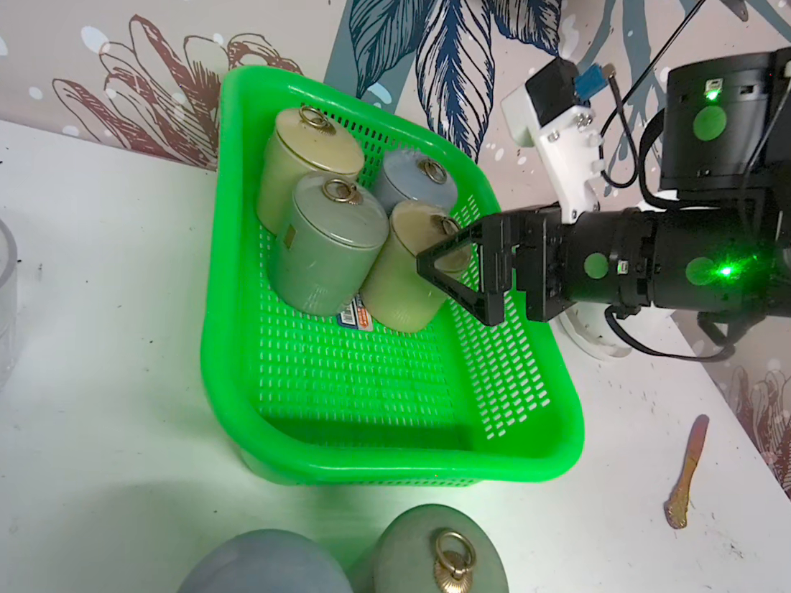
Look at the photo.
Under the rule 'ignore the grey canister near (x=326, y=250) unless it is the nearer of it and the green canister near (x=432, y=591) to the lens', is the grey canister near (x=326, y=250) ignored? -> yes
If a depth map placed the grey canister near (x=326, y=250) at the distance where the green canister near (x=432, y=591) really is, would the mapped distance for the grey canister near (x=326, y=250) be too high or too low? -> too low
